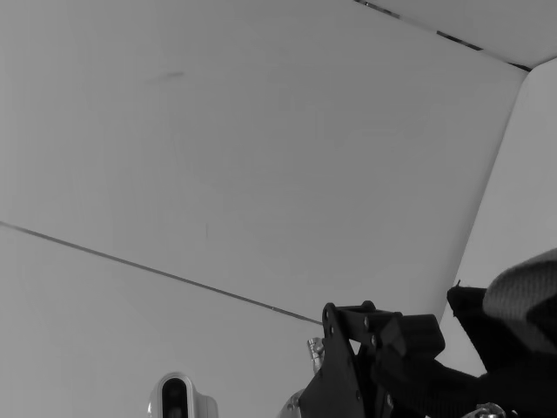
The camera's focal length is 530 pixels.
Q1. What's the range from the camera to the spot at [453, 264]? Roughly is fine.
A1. 27in.

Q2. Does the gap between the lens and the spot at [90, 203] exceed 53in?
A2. No.

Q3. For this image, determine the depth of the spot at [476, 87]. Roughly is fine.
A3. 27in.

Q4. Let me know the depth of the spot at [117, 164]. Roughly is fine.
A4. 26in.

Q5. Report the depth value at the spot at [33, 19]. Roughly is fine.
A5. 25in.

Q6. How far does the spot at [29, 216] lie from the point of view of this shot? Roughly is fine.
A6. 25in.

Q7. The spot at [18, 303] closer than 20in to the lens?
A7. No.

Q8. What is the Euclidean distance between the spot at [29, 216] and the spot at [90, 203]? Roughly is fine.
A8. 3in.

